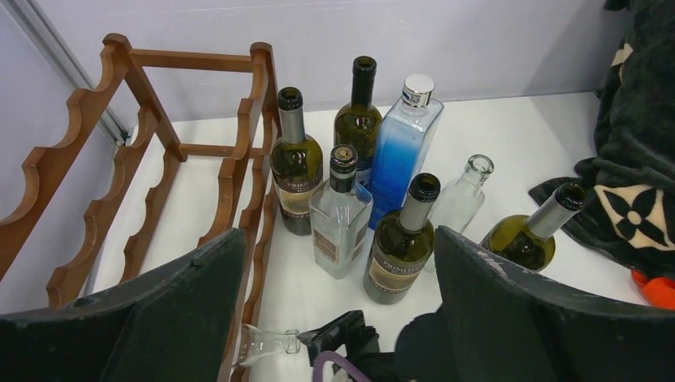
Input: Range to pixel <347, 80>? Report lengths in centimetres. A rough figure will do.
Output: 75
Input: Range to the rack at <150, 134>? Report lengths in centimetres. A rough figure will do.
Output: 57
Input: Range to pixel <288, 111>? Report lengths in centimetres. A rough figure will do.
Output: 39
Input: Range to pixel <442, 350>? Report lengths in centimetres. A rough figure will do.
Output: 22
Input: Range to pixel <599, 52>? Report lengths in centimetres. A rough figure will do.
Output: 79
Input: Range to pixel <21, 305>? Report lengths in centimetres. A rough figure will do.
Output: 48
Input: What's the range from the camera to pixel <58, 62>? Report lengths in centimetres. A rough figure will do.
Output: 59
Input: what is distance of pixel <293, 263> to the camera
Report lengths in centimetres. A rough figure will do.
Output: 58
